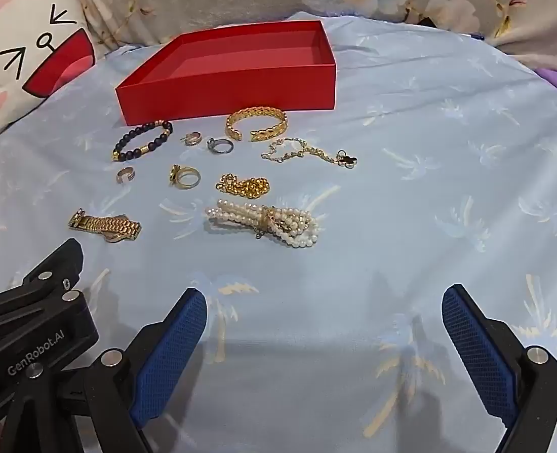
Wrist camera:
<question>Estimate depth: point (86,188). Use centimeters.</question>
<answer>Approx. 24.7cm</answer>
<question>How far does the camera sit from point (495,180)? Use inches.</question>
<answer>Approx. 8.2in</answer>
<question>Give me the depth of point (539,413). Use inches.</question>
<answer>Approx. 1.6in</answer>
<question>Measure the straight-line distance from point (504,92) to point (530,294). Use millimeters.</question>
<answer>Approx. 349mm</answer>
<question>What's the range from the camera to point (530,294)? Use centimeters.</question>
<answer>Approx. 13.5cm</answer>
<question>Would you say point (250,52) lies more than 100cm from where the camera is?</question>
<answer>No</answer>
